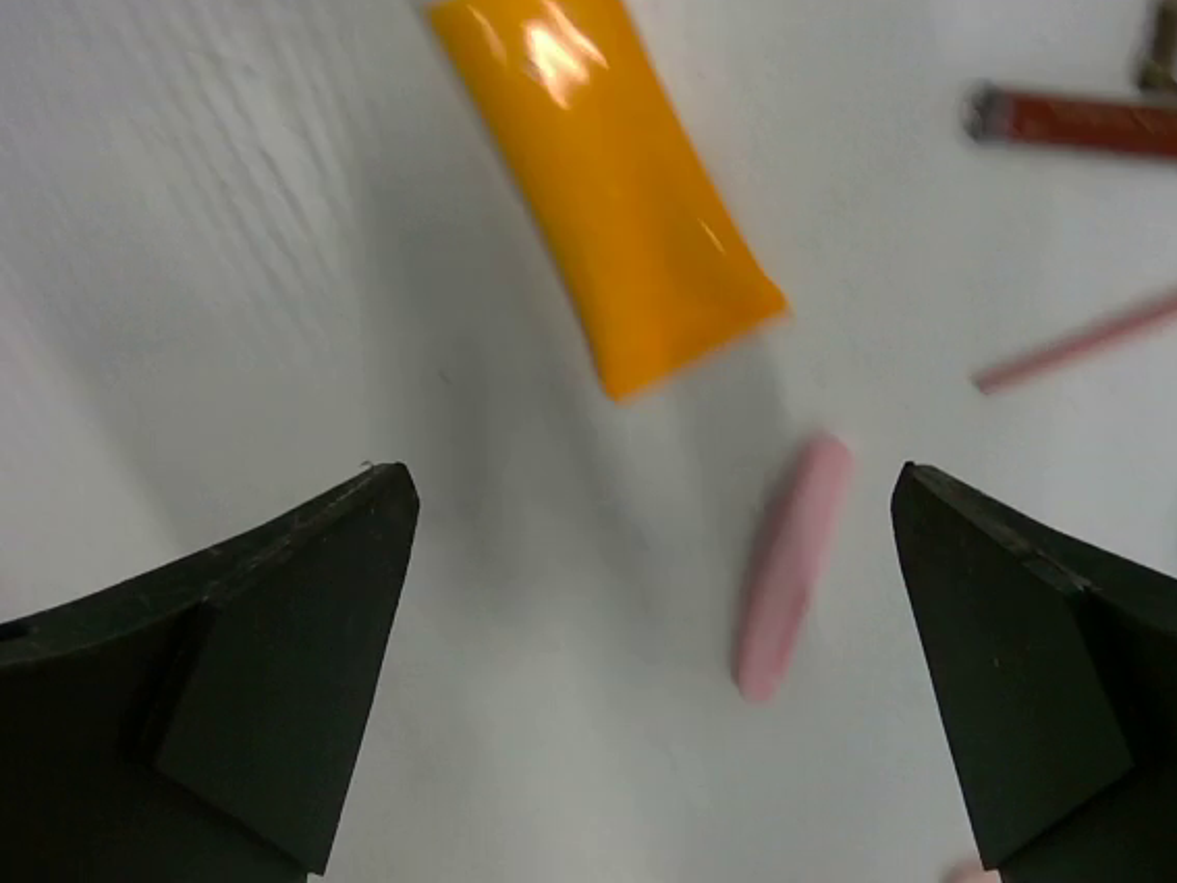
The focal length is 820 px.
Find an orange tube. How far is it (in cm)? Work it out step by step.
Location: (603, 198)
Edge pixels: (496, 149), (654, 70)
Size in the image = √((654 - 496)² + (149 - 70)²) = 177 px
True size ≈ 3.6 cm
Depth = focal length · true size / size in the image = 820 · 3.6 / 177 = 16.7 cm
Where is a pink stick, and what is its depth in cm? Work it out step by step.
Location: (791, 562)
Edge pixels: (751, 552), (821, 578)
Size in the image = √((821 - 751)² + (578 - 552)²) = 75 px
True size ≈ 2.0 cm
Depth = focal length · true size / size in the image = 820 · 2.0 / 75 = 21.9 cm
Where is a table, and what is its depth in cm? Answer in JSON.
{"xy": [229, 177], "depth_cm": 16.5}
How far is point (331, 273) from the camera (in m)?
0.175
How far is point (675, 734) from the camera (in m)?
0.232
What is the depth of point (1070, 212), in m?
0.201
